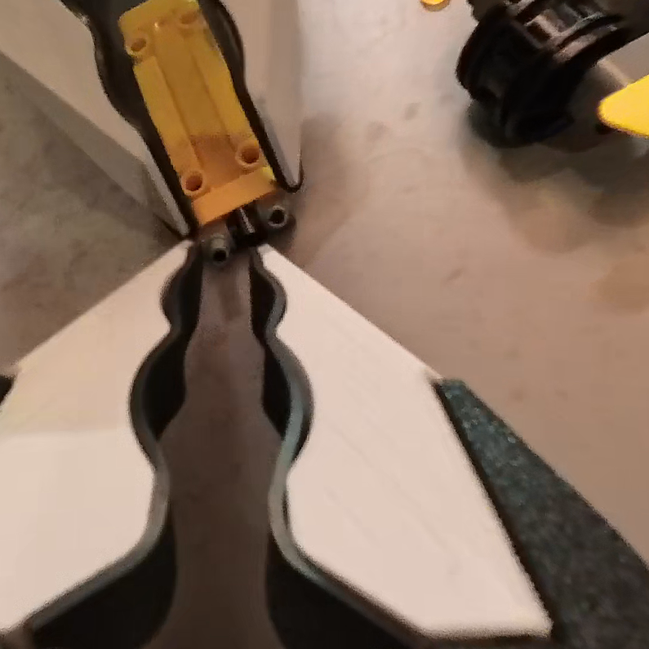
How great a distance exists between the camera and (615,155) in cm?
16.0

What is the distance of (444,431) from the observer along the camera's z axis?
9.0cm

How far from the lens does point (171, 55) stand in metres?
0.18

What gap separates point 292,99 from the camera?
153 millimetres

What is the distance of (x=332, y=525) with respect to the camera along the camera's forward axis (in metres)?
0.07

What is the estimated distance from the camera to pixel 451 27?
0.17 m

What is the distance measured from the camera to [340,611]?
0.232 ft
